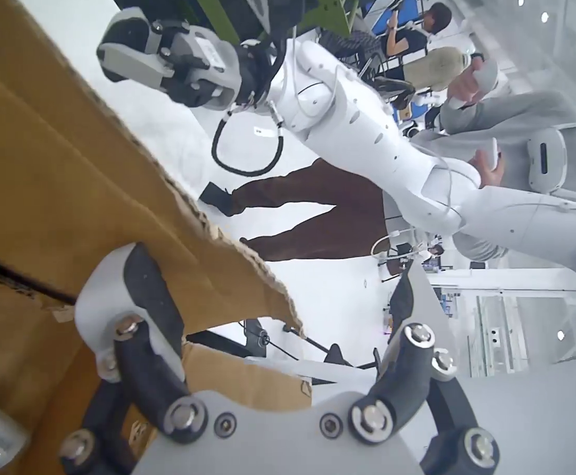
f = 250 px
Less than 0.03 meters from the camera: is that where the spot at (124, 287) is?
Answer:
No.
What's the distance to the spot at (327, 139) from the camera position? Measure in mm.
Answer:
I'd say 373 millimeters.
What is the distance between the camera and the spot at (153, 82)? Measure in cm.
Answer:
Its depth is about 21.0 centimeters.
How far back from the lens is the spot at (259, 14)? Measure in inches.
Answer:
The depth is 8.0 inches.
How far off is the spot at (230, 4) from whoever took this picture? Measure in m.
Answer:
0.768 meters.
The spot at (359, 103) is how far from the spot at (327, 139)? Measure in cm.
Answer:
Around 6.2 centimeters.
